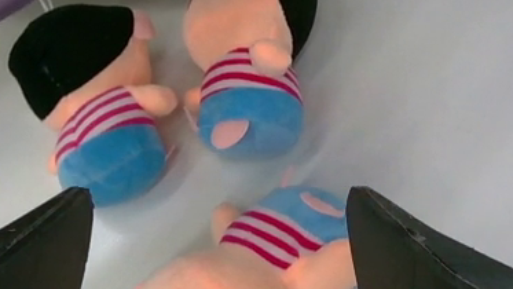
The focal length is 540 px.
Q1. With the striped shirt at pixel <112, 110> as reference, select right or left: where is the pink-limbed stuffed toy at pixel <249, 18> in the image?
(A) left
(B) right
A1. B

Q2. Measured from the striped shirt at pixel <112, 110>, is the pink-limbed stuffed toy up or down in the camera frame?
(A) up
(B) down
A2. A

